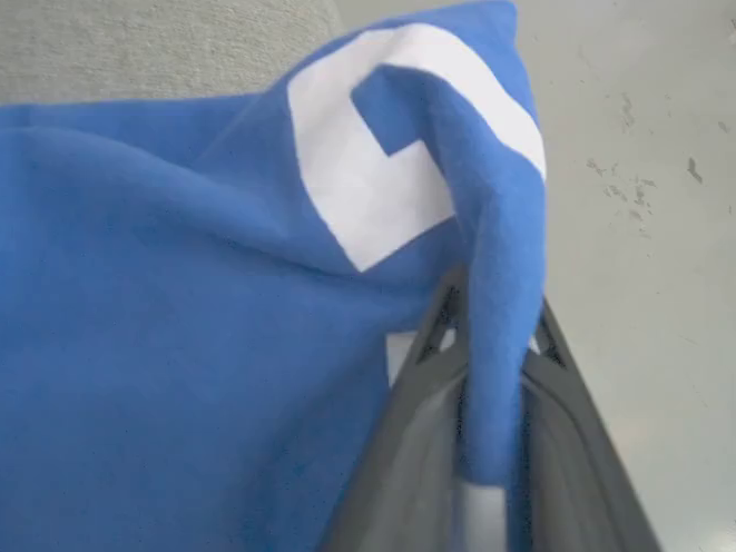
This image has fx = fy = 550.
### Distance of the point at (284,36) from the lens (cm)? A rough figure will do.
Close to 25 cm.

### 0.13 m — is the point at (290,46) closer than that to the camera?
No.

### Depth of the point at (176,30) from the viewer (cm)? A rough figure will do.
About 22 cm.

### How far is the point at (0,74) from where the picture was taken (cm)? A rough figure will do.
The depth is 18 cm.

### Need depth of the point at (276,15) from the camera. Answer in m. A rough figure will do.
Maybe 0.25 m.

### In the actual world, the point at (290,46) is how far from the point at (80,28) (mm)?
Approximately 80 mm.

